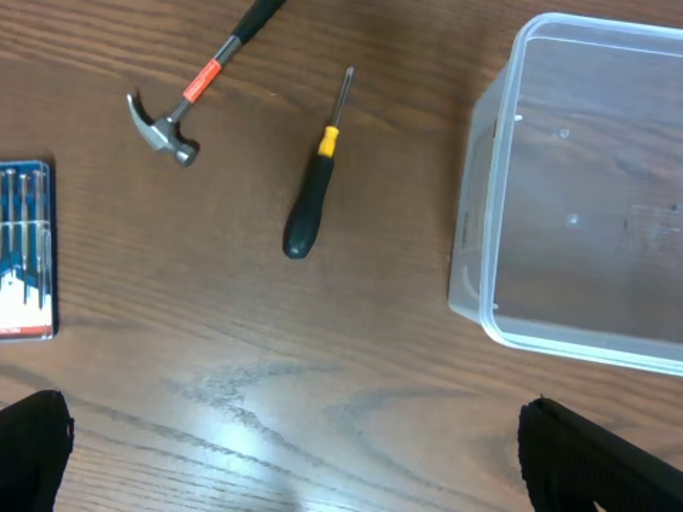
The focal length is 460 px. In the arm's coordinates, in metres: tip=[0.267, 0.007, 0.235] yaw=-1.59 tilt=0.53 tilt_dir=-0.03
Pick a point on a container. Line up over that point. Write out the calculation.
Container: pixel (601, 255)
Where the gripper would land: (292, 326)
Error right in the image ≈ 0.228 m
Error up in the image ≈ 0.055 m
Image right, in the arm's axes = (cos(yaw), sin(yaw)) = (cos(-1.59), sin(-1.59)) = (-0.019, -1.000)
Image up, in the arm's axes = (-sin(yaw), cos(yaw)) = (1.000, -0.019)
Move = error right × image right + error up × image up = 0.228 × (-0.019, -1.000) + 0.055 × (1.000, -0.019) = (0.051, -0.229) m
New position = tip + move = (0.267, 0.007) + (0.051, -0.229) = (0.318, -0.222) m
Distance to move = √(0.051² + (-0.229)²) = 0.235 m
Already lined up (within 0.02 m)? 0.235 ≥ 0.02, so no
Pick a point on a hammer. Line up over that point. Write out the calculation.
Hammer: pixel (158, 130)
Where the gripper would land: (292, 326)
Error right in the image ≈ -0.102 m
Error up in the image ≈ 0.144 m
Image right, in the arm's axes = (cos(yaw), sin(yaw)) = (cos(-1.59), sin(-1.59)) = (-0.019, -1.000)
Image up, in the arm's axes = (-sin(yaw), cos(yaw)) = (1.000, -0.019)
Move = error right × image right + error up × image up = -0.102 × (-0.019, -1.000) + 0.144 × (1.000, -0.019) = (0.146, 0.099) m
New position = tip + move = (0.267, 0.007) + (0.146, 0.099) = (0.413, 0.106) m
Distance to move = √(0.146² + 0.099²) = 0.176 m
Already lined up (within 0.02 m)? 0.176 ≥ 0.02, so no
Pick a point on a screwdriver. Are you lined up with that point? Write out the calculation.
Screwdriver: pixel (300, 232)
Where the gripper would land: (292, 326)
Error right in the image ≈ 0.005 m
Error up in the image ≈ 0.068 m
Image right, in the arm's axes = (cos(yaw), sin(yaw)) = (cos(-1.59), sin(-1.59)) = (-0.019, -1.000)
Image up, in the arm's axes = (-sin(yaw), cos(yaw)) = (1.000, -0.019)
Move = error right × image right + error up × image up = 0.005 × (-0.019, -1.000) + 0.068 × (1.000, -0.019) = (0.068, -0.006) m
New position = tip + move = (0.267, 0.007) + (0.068, -0.006) = (0.335, 0.001) m
Distance to move = √(0.068² + (-0.006)²) = 0.068 m
Lined up (within 0.02 m)? 0.068 ≥ 0.02, so no
